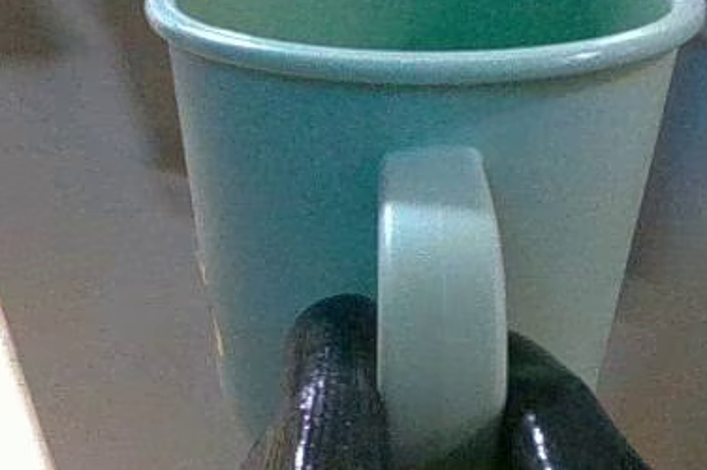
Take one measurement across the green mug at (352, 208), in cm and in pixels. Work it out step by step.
True size: about 7.3 cm
Opposite edges: (186, 159), (618, 288)
Apparent size = sqrt((618 - 186)^2 + (288 - 159)^2) = 451 px
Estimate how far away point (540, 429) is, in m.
0.069
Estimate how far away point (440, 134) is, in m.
0.092
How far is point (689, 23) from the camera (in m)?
0.105
